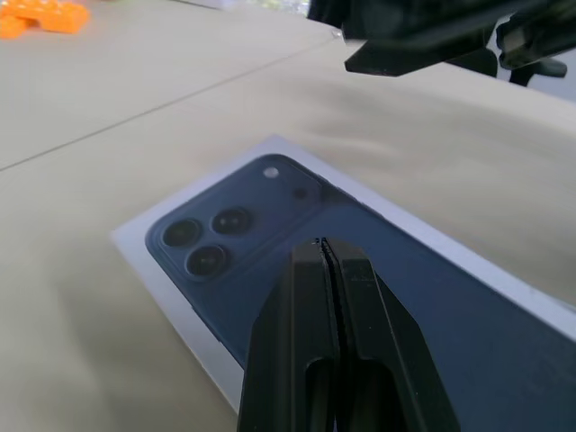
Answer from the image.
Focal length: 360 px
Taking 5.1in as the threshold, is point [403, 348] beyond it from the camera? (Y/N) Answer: N.
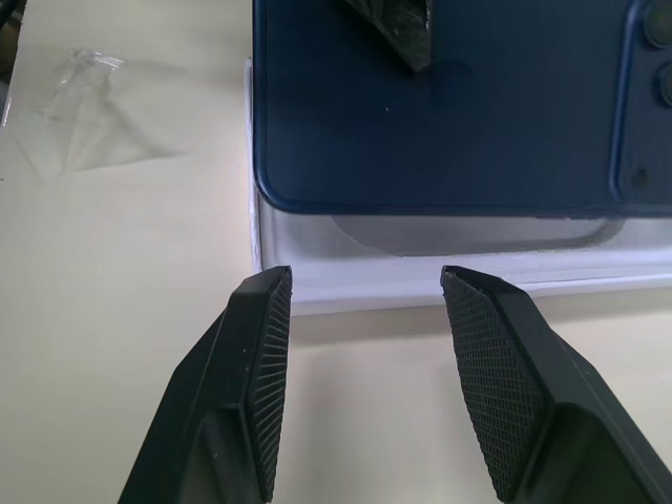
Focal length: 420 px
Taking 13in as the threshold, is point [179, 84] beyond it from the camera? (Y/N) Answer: N.
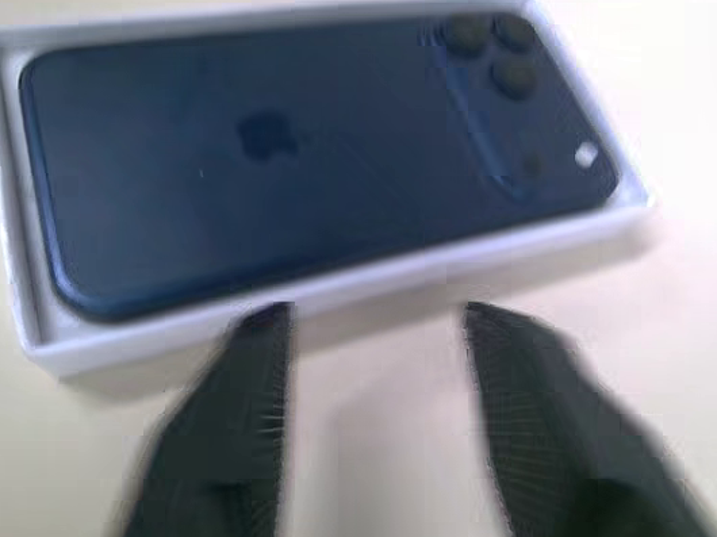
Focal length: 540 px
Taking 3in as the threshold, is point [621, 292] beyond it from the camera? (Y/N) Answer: Y.
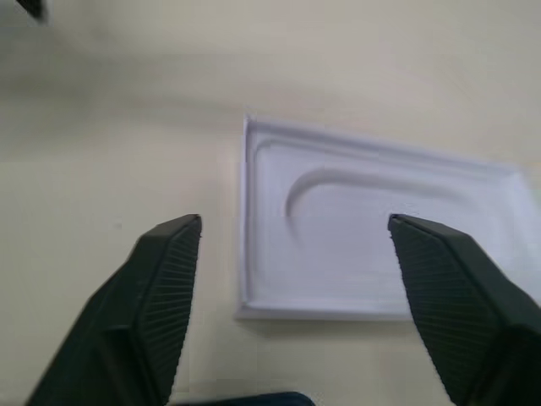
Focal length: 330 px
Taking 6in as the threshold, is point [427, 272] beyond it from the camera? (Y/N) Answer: N.
